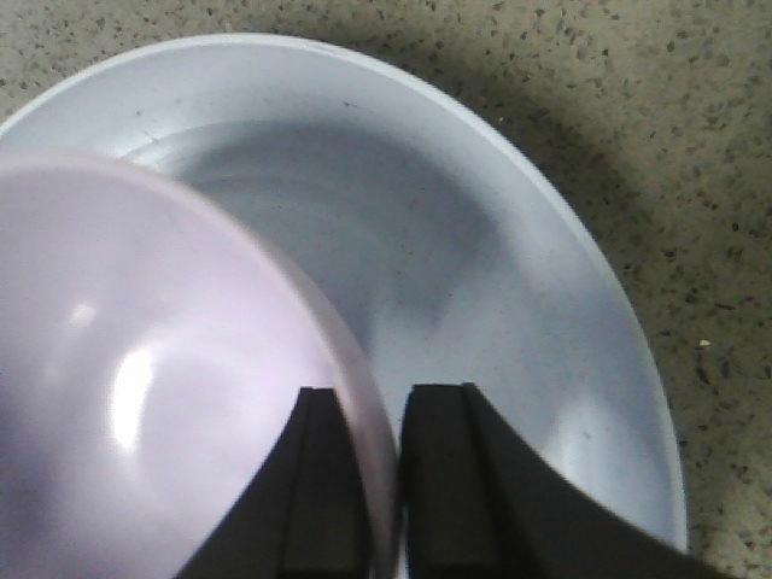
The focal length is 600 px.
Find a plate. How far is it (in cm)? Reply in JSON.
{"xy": [462, 272], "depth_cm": 15.9}
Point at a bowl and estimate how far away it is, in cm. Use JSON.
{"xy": [164, 338], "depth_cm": 15.8}
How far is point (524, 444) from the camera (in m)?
0.091
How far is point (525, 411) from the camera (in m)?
0.152
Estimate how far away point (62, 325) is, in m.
0.155
